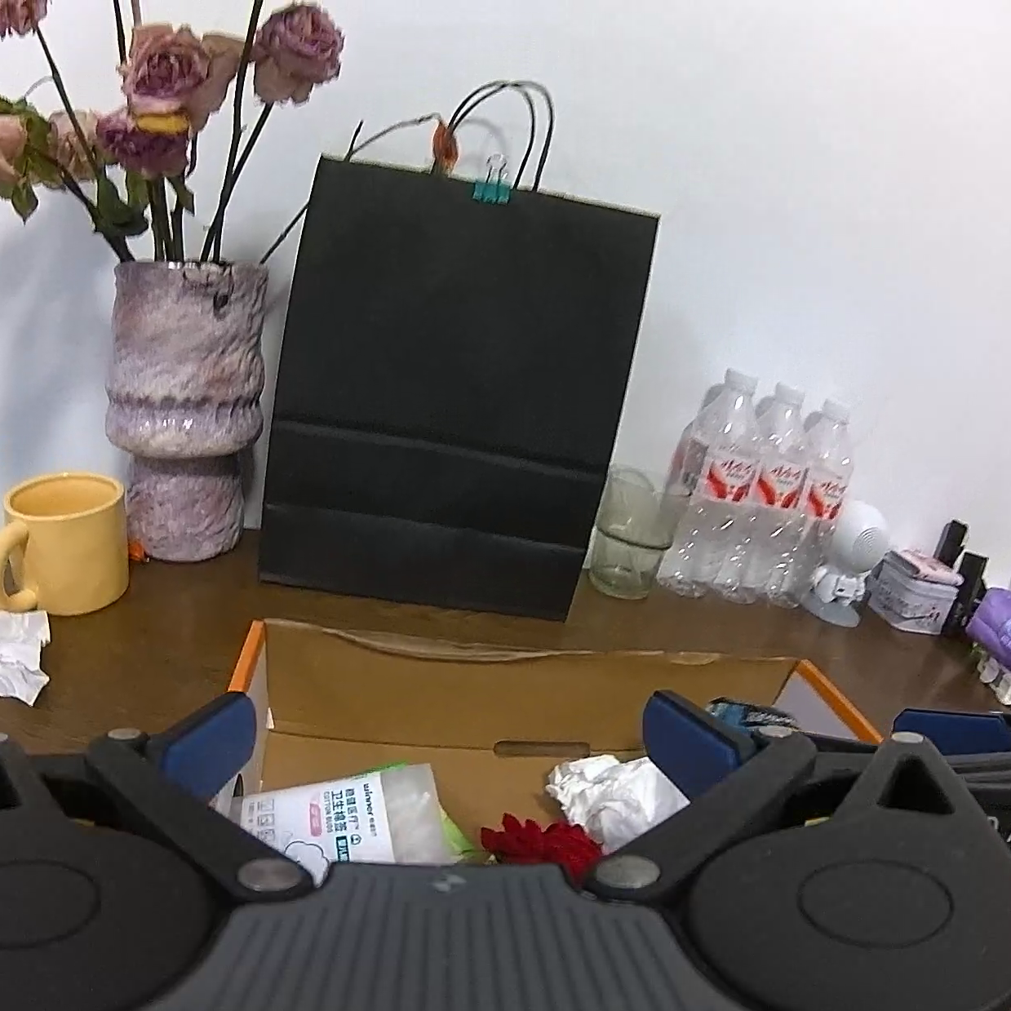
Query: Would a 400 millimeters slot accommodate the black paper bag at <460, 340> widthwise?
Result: yes
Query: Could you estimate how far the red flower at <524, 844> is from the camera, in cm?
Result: 22.1 centimeters
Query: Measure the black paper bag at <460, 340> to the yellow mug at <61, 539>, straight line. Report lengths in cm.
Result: 31.7 centimeters
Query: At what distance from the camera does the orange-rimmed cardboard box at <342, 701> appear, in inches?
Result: 12.4 inches
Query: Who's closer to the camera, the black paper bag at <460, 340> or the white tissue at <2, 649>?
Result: the white tissue
